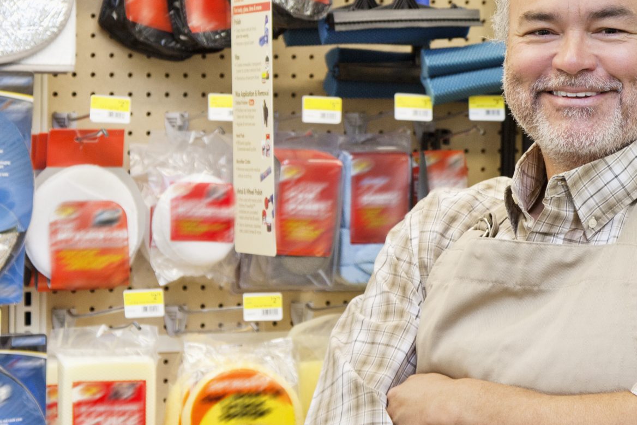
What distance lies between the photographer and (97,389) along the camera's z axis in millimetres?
3097

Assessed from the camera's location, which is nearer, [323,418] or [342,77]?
[323,418]

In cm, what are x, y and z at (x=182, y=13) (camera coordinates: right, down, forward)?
(-29, -42, 318)

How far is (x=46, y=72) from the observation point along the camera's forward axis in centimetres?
307

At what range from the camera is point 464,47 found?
10.6 ft

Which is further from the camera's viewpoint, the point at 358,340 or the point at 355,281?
the point at 355,281

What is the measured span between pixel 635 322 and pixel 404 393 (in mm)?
325

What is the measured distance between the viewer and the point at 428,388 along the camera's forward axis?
1.95 meters

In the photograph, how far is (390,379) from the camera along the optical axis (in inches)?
81.1

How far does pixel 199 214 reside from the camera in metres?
3.21

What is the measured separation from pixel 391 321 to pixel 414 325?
0.03 m

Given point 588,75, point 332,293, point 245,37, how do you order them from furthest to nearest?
point 332,293 → point 245,37 → point 588,75

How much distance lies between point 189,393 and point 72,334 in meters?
0.29

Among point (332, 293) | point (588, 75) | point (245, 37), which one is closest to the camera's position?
point (588, 75)

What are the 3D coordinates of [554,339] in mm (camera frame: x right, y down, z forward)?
(301, 162, 1896)

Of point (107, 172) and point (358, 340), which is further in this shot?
point (107, 172)

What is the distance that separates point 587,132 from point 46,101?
62.4 inches

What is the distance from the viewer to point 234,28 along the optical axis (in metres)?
2.92

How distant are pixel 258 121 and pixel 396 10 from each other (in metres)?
0.50

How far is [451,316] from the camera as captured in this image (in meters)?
2.02

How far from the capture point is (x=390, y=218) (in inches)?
131

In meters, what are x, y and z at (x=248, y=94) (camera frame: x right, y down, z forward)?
(-0.13, -0.23, 2.87)

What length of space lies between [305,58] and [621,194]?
1.61m
